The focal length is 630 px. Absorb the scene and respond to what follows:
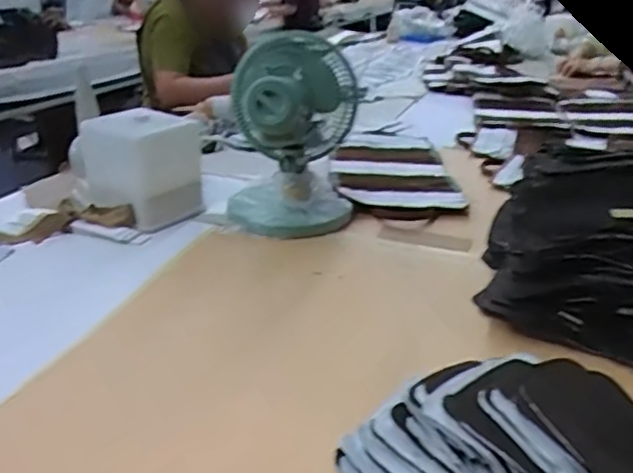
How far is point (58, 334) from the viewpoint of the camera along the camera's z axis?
931 millimetres

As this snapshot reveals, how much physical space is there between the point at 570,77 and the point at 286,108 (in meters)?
2.104

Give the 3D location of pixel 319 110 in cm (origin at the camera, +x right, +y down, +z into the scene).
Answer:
(0.4, -22.3, 111.5)

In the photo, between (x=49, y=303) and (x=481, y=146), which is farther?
(x=481, y=146)

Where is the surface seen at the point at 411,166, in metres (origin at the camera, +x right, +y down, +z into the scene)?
(0.209, -0.155, 1.396)

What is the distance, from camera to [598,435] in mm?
646

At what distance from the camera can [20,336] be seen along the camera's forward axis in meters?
0.882

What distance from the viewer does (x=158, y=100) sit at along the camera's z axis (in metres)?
2.184

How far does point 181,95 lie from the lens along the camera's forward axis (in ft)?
6.965

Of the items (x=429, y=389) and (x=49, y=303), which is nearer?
(x=429, y=389)

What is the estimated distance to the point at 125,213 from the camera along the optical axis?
1033mm

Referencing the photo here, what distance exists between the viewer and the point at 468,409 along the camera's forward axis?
1.773 feet

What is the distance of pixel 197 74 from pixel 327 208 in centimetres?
115.7

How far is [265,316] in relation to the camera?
2.688 ft

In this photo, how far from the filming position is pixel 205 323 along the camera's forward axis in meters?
0.788

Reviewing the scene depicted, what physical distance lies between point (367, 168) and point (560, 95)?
1.158 metres

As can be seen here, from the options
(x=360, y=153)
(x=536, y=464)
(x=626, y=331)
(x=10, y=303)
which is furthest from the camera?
(x=360, y=153)

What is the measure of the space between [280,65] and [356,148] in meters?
0.447

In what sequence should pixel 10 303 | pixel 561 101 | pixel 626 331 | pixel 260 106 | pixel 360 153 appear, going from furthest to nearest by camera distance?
pixel 561 101
pixel 360 153
pixel 260 106
pixel 10 303
pixel 626 331

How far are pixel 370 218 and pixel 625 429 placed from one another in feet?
1.838

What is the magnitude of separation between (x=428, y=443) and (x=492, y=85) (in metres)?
1.929

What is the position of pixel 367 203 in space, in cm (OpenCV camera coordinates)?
(9.1, -6.0, 114.1)

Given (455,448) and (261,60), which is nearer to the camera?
(455,448)
